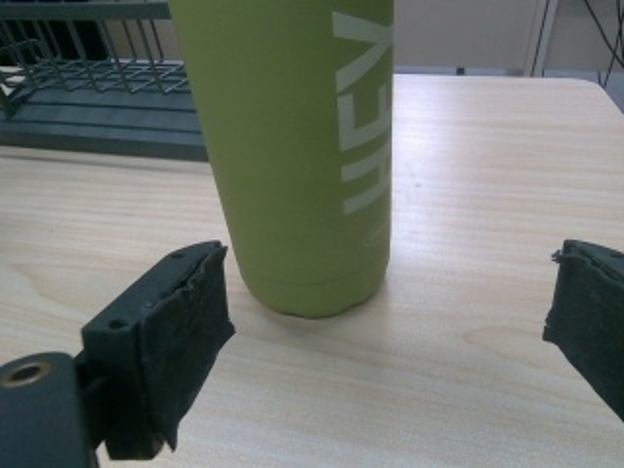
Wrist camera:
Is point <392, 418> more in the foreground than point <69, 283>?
yes
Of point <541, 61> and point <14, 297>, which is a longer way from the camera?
point <541, 61>
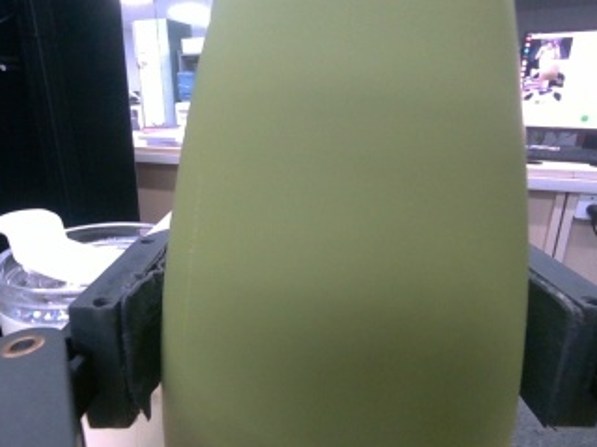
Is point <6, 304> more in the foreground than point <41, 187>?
yes
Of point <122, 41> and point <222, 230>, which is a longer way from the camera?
point <122, 41>
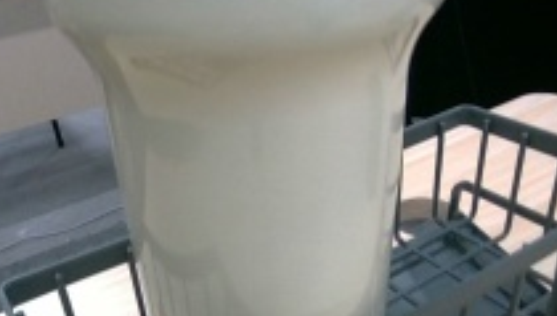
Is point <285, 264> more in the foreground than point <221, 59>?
no
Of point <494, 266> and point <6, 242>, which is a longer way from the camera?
point <6, 242>
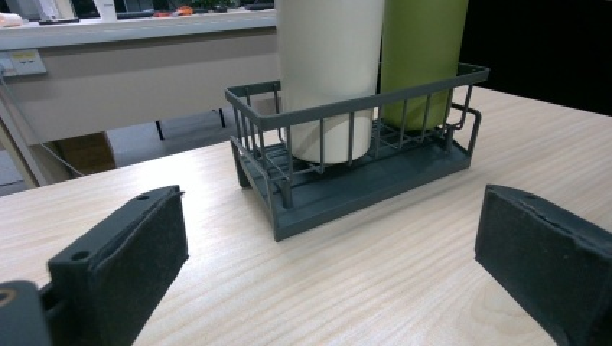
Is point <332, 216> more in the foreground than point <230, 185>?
yes
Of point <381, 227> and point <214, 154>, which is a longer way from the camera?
point <214, 154>
